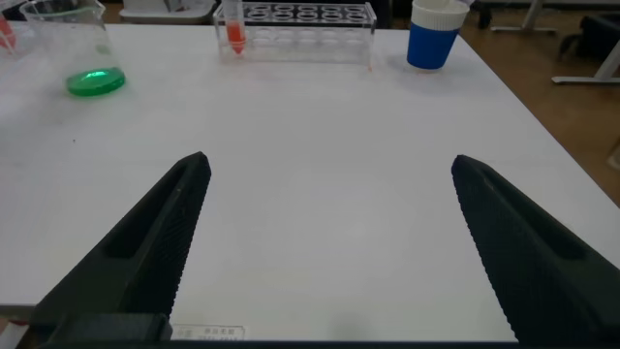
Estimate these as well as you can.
Input: Given point (345, 314) and point (168, 119), return the one closer to the camera.
Output: point (345, 314)
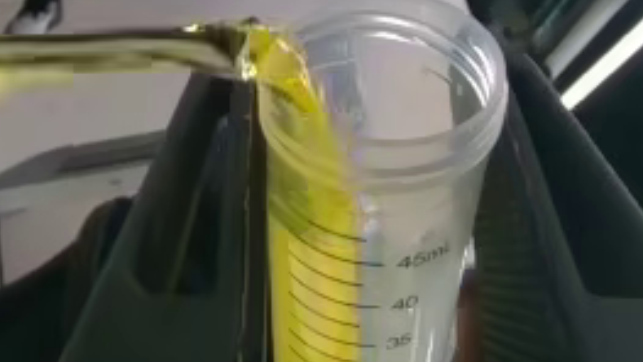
Input: Given point (631, 67) and point (157, 140), return the one closer to the camera.
Output: point (157, 140)
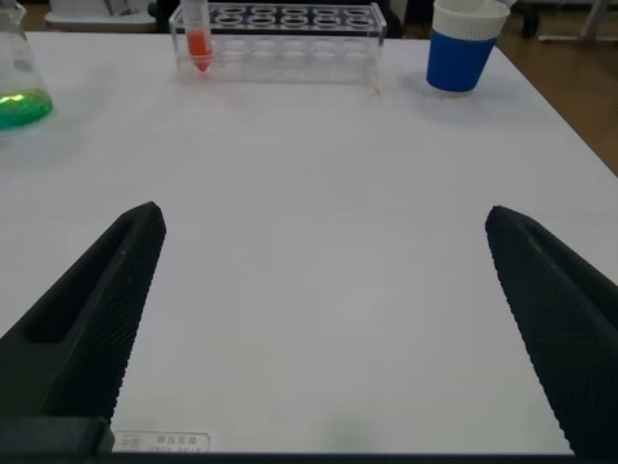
Input: Given point (289, 186) and point (334, 302), return the one closer to the camera.
Output: point (334, 302)
